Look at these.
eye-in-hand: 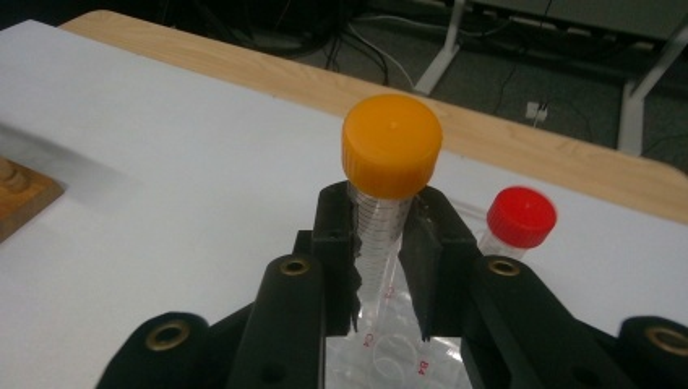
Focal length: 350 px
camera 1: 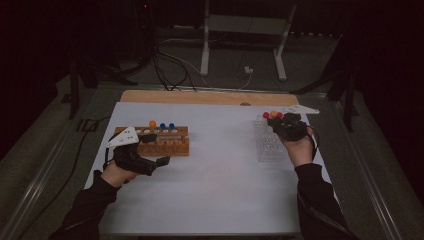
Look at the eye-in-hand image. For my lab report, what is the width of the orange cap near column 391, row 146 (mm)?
16 mm.
